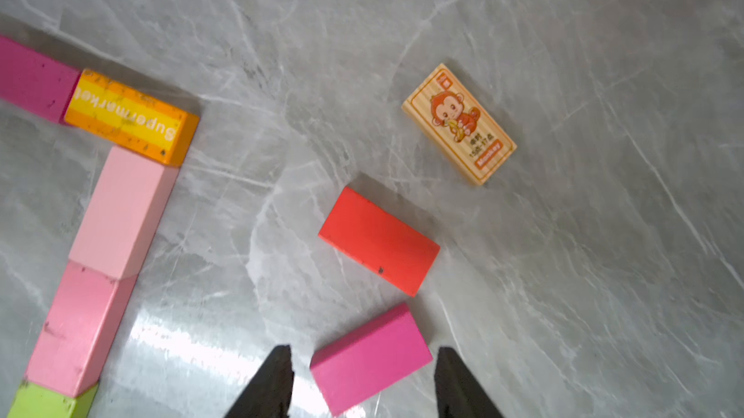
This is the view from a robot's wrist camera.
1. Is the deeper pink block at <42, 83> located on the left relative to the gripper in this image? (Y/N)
Y
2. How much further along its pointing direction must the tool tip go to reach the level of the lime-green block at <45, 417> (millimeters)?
roughly 28 millimeters
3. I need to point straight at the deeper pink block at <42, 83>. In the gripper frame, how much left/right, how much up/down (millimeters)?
left: 167 millimeters; up: 61 millimeters
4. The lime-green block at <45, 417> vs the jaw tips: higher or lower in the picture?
lower
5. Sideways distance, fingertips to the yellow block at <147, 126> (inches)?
left: 4.5 inches
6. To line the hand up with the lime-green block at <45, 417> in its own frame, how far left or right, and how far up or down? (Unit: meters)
left: 0.162 meters; down: 0.080 meters
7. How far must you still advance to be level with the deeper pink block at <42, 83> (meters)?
roughly 0.101 meters
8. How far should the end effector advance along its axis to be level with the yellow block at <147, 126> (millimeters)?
roughly 94 millimeters
